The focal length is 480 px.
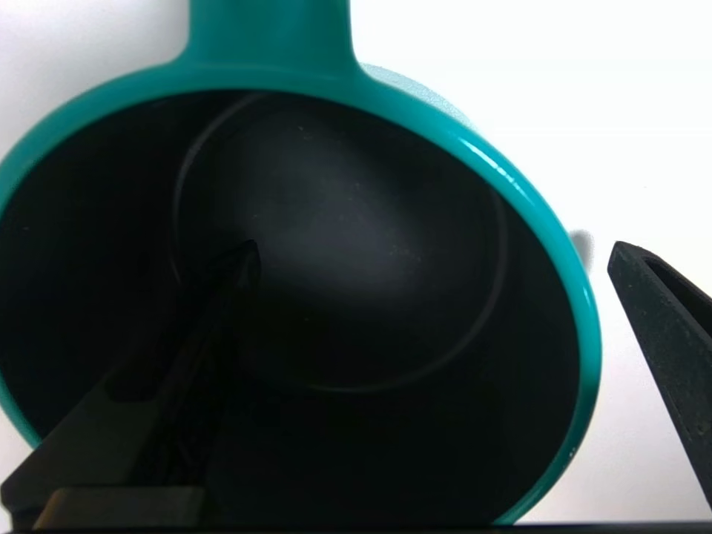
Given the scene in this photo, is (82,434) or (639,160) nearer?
(82,434)

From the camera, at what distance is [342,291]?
0.14m

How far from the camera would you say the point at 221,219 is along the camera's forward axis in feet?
0.46

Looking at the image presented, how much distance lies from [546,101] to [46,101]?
0.448 feet

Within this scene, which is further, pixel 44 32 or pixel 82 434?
pixel 44 32

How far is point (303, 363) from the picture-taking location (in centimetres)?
15.4

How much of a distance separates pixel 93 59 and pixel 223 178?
46 mm

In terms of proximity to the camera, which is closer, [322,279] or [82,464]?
[82,464]

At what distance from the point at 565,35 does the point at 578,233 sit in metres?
0.05

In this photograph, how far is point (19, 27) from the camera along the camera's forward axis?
13.2 cm

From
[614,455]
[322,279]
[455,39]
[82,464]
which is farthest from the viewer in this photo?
[614,455]

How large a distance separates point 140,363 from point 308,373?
7.4cm

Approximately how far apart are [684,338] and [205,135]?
121 millimetres

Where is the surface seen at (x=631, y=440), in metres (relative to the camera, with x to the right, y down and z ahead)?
(0.101, 0.063, 0.165)

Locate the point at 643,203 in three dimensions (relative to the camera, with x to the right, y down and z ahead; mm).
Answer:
(81, -18, 128)

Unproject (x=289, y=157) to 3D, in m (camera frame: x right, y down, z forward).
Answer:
(-0.017, -0.029, 0.130)

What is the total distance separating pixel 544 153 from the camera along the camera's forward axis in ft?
0.41

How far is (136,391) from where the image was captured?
80 mm

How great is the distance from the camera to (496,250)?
5.16 inches

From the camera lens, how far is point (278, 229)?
139mm

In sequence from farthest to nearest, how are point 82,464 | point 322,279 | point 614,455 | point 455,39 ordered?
point 614,455, point 322,279, point 455,39, point 82,464

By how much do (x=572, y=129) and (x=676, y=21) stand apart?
3.3 cm

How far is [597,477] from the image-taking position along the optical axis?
174 millimetres
